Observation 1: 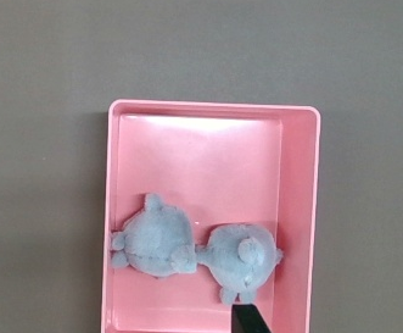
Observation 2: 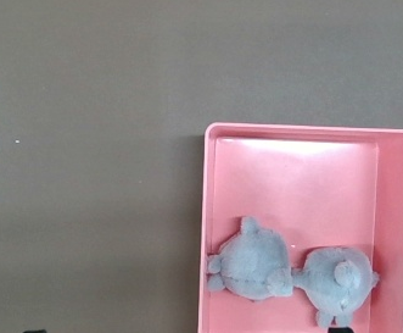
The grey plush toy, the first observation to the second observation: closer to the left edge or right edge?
right edge
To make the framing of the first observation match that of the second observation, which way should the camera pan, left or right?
left
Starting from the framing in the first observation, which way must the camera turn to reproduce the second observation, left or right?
left
